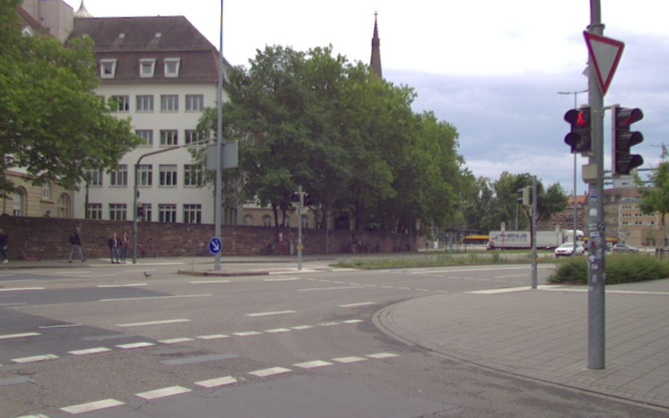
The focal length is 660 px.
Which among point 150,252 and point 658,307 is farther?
point 150,252

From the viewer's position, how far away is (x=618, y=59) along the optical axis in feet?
26.7

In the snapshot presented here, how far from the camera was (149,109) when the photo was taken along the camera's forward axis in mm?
59948

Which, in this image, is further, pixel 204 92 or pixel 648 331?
pixel 204 92

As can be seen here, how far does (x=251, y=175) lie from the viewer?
4921 centimetres

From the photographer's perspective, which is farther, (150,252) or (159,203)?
(159,203)

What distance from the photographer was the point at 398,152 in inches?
2289

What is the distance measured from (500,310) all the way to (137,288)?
914 cm

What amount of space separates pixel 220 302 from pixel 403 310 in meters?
3.90

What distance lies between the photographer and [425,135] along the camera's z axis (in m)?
70.6

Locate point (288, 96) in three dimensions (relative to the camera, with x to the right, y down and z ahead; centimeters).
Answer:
(-403, -958, 5790)

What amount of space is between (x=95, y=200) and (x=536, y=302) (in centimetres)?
5277

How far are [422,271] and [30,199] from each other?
3947cm

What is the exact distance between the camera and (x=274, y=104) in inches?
2033

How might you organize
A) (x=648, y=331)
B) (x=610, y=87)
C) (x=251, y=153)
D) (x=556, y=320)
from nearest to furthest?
(x=610, y=87) → (x=648, y=331) → (x=556, y=320) → (x=251, y=153)

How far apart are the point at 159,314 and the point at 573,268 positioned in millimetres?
16482

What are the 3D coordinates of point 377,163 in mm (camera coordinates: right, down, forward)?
(3519, -3692, 54711)

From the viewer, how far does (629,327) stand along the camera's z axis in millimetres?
10160

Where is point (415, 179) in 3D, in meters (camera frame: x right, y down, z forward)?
(7.55, -2.67, 61.83)

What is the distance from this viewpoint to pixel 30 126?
29720 millimetres

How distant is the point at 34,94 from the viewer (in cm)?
3110

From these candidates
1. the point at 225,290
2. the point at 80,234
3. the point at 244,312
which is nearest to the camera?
the point at 244,312

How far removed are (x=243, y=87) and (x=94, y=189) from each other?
18.1 metres
